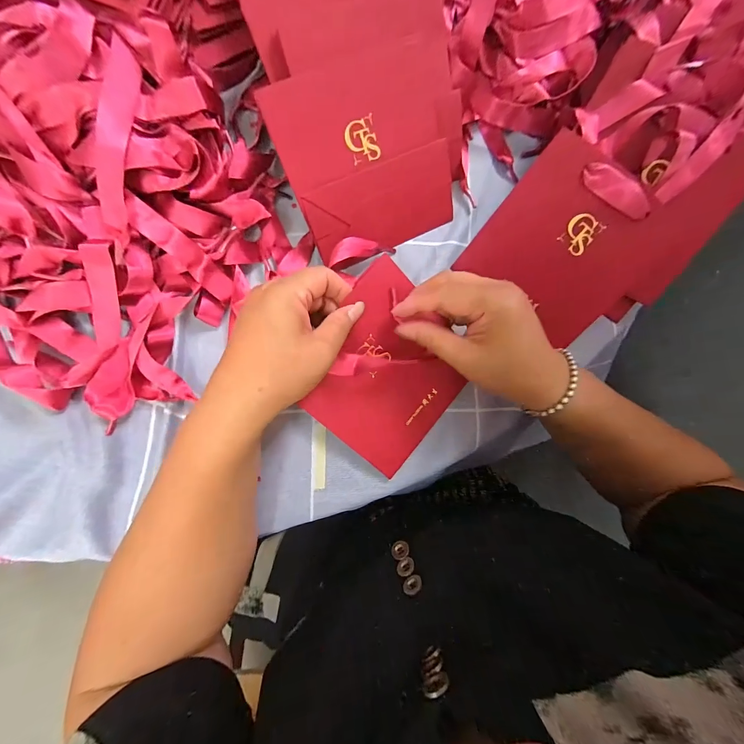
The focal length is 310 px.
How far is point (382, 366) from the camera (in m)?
0.25
